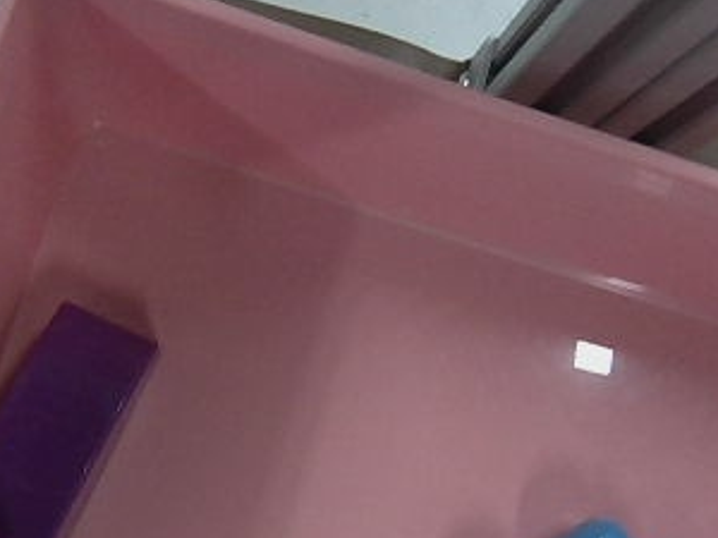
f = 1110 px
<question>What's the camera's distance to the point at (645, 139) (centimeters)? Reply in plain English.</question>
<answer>The point at (645, 139) sits 33.1cm from the camera.</answer>
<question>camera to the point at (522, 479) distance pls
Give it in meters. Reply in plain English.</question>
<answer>From the viewpoint of this photo, the point at (522, 479) is 0.356m away.</answer>
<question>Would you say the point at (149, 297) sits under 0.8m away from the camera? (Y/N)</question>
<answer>Y</answer>
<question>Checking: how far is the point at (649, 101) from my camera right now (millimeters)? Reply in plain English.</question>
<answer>The camera sees the point at (649, 101) at a depth of 304mm.</answer>
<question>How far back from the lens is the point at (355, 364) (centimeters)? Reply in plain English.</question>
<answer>The point at (355, 364) sits 35.3cm from the camera.</answer>
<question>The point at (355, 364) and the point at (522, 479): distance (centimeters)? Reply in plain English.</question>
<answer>Between the point at (355, 364) and the point at (522, 479), the distance is 6.5cm.</answer>
